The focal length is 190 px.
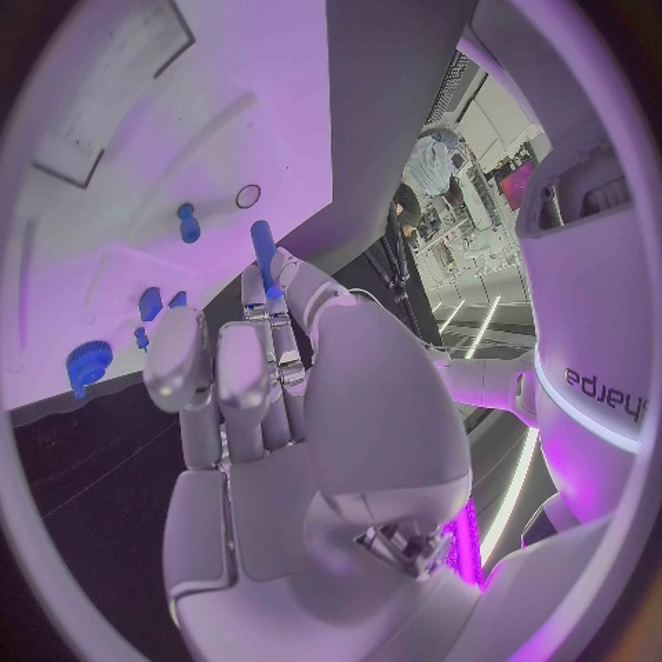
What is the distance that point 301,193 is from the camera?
0.177 meters

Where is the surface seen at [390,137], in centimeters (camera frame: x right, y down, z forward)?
(7.9, -18.3, 16.7)

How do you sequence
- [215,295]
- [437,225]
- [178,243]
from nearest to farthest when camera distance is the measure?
[178,243], [215,295], [437,225]

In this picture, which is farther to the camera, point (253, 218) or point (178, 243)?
point (253, 218)

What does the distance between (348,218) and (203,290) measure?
0.831 feet

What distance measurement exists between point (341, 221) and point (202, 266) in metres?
0.235

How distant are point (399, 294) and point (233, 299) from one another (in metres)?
0.559

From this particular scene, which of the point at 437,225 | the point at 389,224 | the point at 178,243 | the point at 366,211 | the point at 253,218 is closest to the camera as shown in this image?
the point at 178,243

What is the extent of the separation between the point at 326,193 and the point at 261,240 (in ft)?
0.398

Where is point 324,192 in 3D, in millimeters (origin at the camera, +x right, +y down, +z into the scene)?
(1, -132, 200)

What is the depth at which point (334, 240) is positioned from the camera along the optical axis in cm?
36.7

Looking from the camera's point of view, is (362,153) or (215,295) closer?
(362,153)

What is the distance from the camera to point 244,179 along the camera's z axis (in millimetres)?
115

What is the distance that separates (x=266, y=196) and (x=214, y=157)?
65 millimetres

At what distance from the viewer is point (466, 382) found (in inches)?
13.46

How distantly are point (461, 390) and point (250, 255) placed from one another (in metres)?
0.471

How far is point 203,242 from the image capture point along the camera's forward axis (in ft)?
0.449

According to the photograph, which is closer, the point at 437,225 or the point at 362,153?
the point at 362,153

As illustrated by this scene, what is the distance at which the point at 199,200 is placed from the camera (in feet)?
0.333

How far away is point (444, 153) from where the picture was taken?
121.6cm

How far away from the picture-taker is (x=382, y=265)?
67.6 cm

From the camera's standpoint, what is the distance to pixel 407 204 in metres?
2.053

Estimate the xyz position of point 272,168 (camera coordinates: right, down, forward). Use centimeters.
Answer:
(-4.1, -10.3, 12.5)
